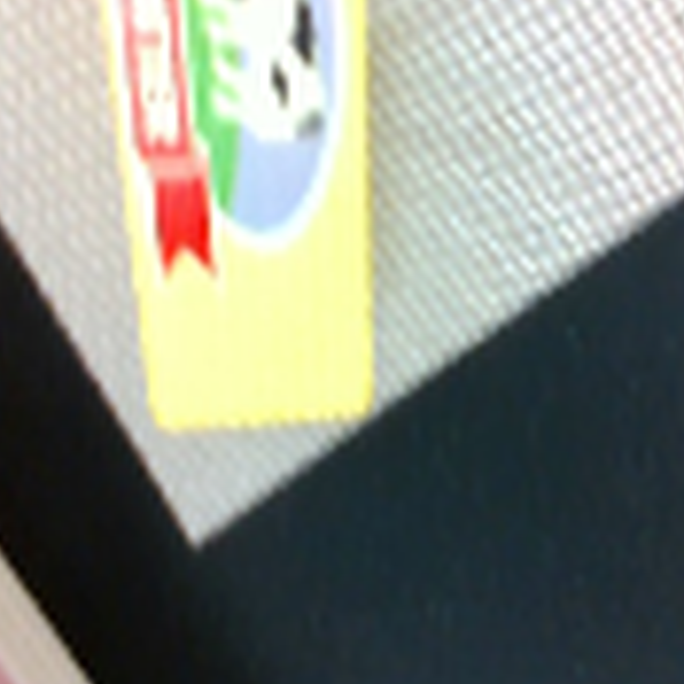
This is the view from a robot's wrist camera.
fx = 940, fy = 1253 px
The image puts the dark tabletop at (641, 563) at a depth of seventeen centimetres.
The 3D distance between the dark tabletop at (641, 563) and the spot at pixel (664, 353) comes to three centimetres.
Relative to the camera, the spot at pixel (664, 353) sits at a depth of fifteen centimetres.
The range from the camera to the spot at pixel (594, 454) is sixteen centimetres.
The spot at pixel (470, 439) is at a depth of sixteen centimetres.
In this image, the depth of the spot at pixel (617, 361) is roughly fifteen centimetres.
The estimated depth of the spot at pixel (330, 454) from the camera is sixteen centimetres.
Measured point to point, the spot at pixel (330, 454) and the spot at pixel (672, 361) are six centimetres apart.
